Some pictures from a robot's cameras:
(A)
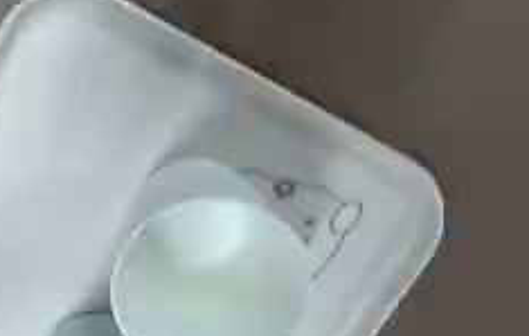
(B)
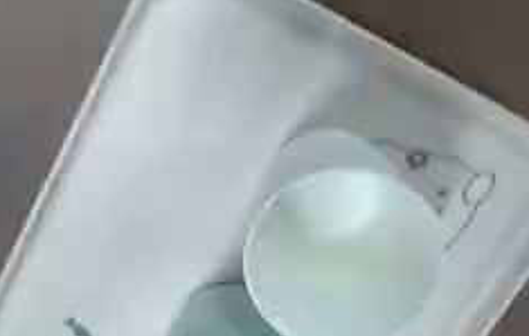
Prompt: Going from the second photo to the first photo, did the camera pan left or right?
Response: right

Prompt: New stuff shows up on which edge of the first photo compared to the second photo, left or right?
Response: right

